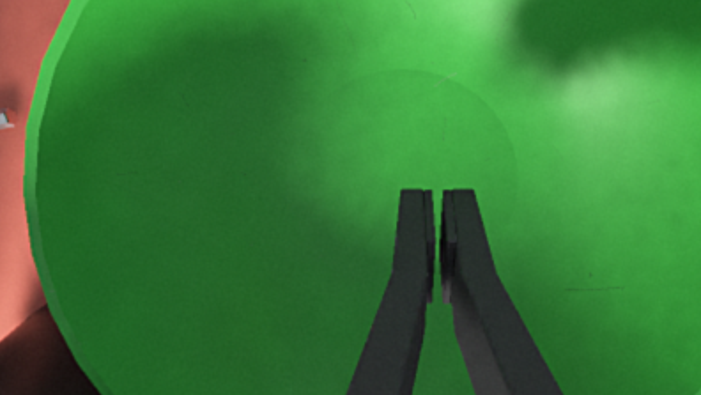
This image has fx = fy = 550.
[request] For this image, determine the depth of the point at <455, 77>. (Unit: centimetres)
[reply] 17 centimetres
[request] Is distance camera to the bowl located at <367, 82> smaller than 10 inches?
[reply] Yep
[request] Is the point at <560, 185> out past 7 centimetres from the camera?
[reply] Yep
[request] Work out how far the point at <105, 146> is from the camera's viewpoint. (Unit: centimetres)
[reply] 15 centimetres
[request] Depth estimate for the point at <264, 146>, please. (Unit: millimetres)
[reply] 179 millimetres
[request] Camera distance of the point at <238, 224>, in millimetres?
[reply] 185 millimetres
